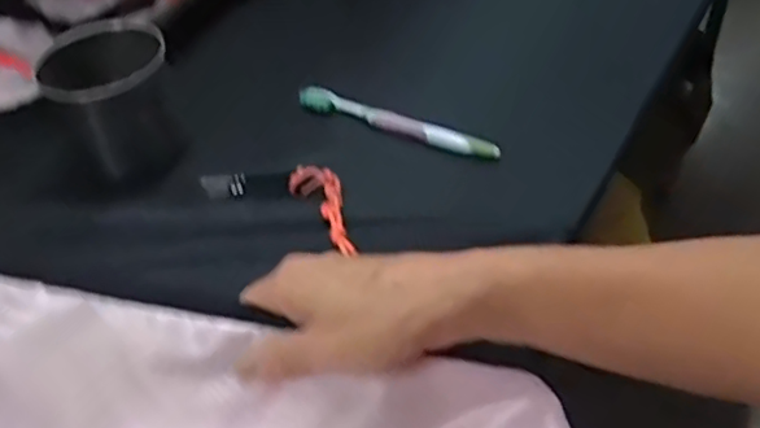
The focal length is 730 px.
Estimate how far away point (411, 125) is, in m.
0.613
